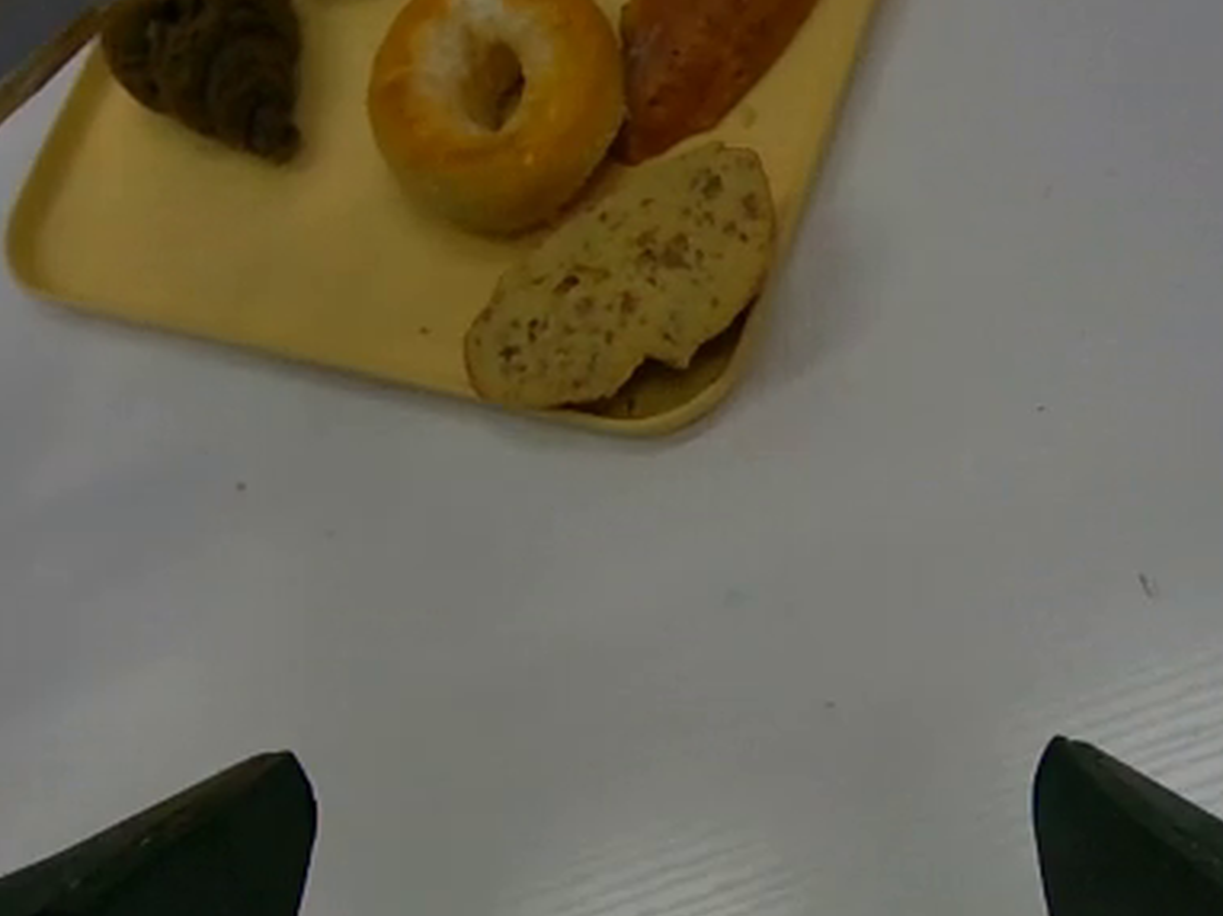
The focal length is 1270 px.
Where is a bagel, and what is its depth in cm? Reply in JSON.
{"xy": [497, 65], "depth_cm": 40.5}
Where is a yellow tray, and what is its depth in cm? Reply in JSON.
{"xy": [148, 225], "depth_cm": 46.6}
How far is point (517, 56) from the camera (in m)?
0.40
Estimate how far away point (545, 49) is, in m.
0.39
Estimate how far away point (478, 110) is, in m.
0.40
